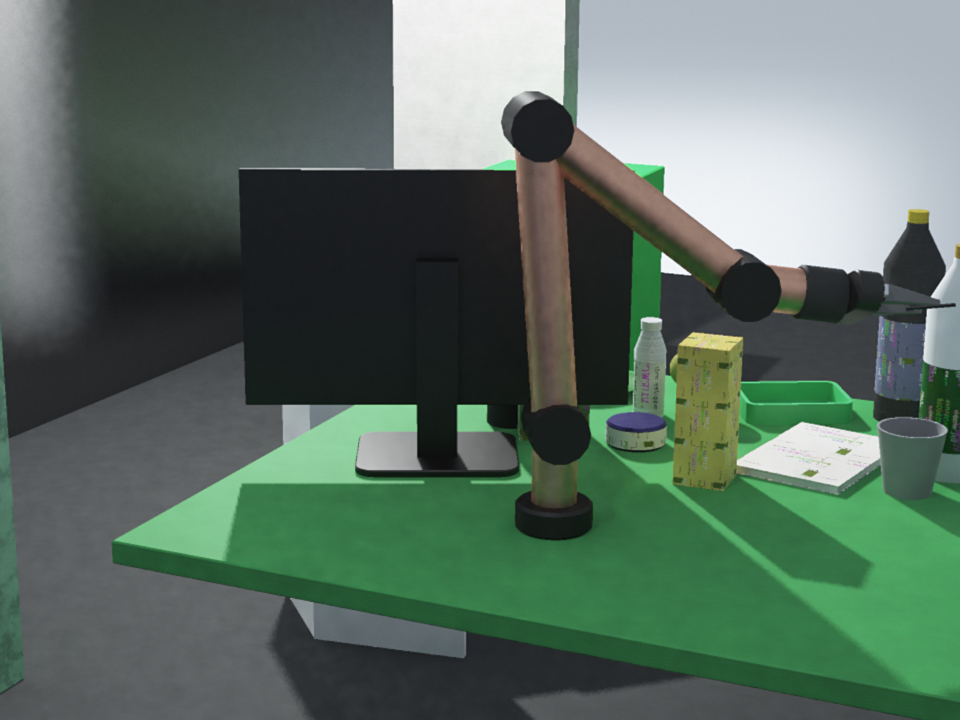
Input: Give me the range from the camera to the can at <636, 432>.
Options: 12.0 ft | 5.2 ft | 7.9 ft | 3.4 ft
Output: 7.9 ft
Input: What is the distance between the camera and pixel <154, 419>?
Options: 24.5 ft | 12.5 ft | 34.4 ft | 17.5 ft
Output: 17.5 ft
Input: Give me the range from the camera to the bottle at <650, 369>.
Options: 15.7 ft | 8.4 ft
Output: 8.4 ft
Input: Which sits in front relative to the camera, the book at <814, 458> or pixel <81, 0>?
Options: pixel <81, 0> | the book at <814, 458>
Output: the book at <814, 458>
